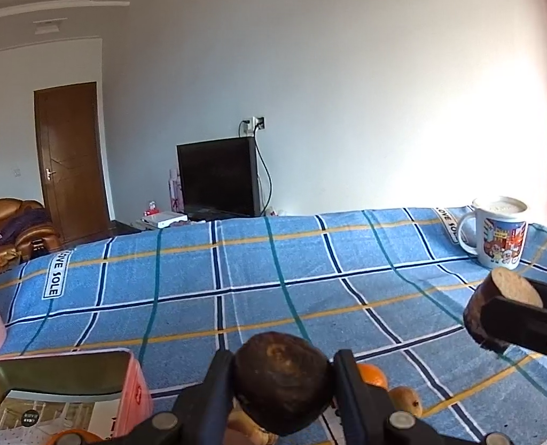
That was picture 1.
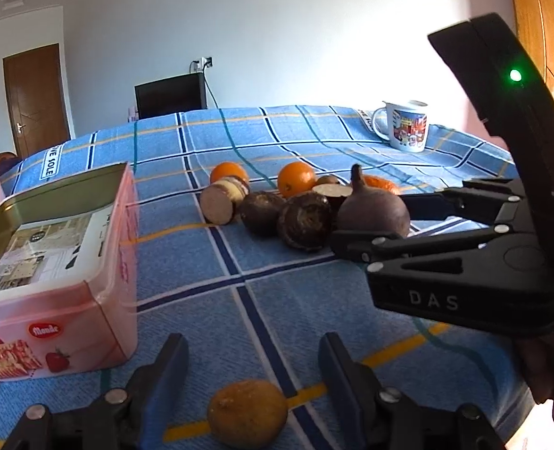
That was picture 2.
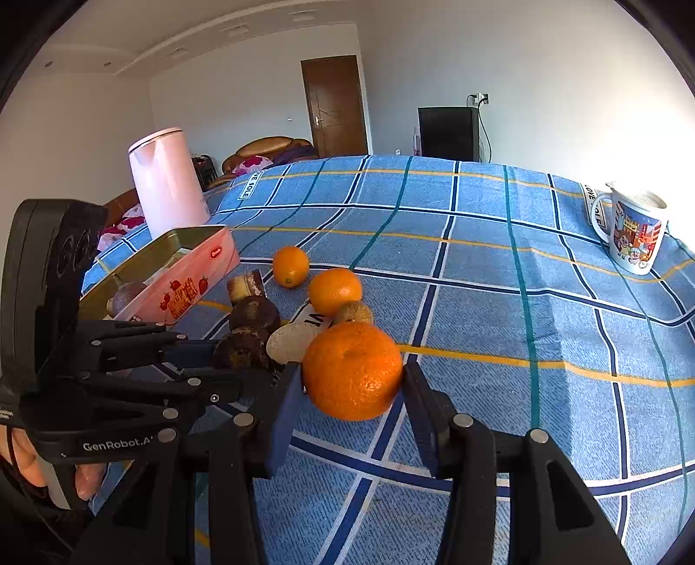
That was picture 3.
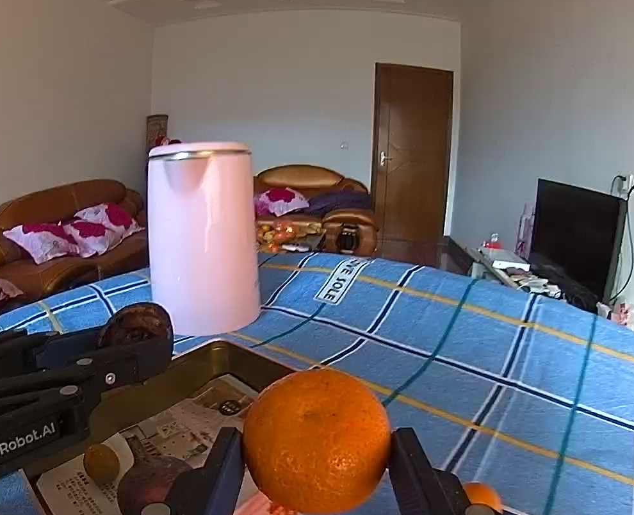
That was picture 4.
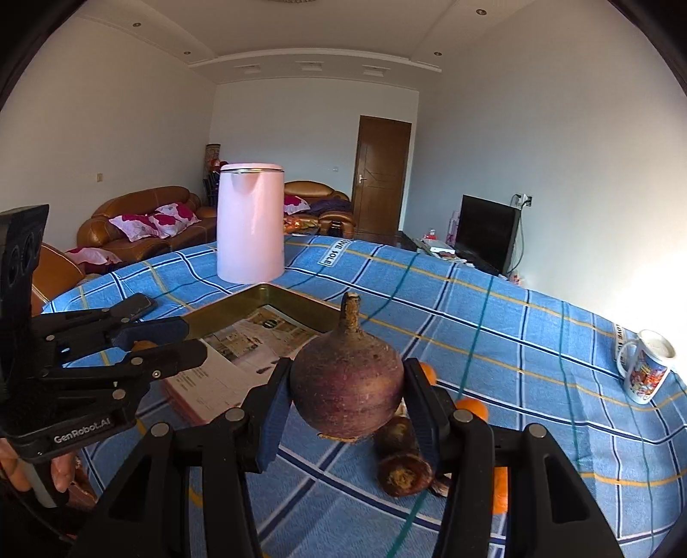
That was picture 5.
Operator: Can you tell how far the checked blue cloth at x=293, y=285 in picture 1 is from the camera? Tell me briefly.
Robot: It's about 39.1 cm away.
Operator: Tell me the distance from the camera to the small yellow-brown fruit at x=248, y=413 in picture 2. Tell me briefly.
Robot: It's 7.3 cm away.
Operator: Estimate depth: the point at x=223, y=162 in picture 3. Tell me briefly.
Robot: About 329.3 cm from the camera.
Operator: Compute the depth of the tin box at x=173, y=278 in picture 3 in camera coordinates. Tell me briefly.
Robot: 21.2 cm from the camera.
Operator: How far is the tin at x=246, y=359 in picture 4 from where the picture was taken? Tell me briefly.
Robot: Estimated at 31.0 cm.
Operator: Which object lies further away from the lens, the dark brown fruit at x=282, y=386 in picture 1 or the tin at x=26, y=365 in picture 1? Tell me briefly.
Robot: The farther one is the tin.
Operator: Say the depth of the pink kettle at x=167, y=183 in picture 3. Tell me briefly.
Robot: 36.7 cm, roughly.
